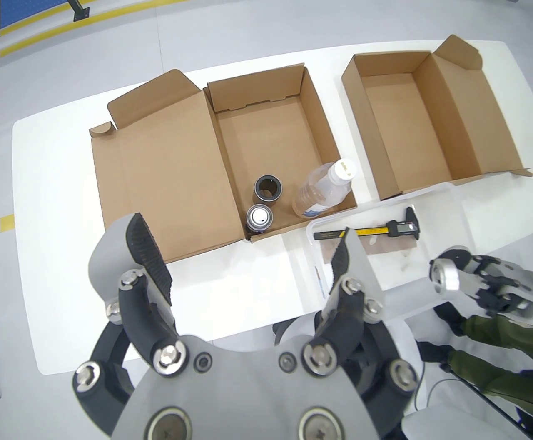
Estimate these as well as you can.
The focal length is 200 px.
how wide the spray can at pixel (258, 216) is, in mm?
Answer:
48 mm.
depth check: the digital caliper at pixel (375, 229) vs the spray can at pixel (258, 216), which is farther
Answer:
The digital caliper.
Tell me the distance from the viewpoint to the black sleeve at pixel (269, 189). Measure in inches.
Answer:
15.3 in.
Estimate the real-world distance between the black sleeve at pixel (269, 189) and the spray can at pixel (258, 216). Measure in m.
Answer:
0.091 m.
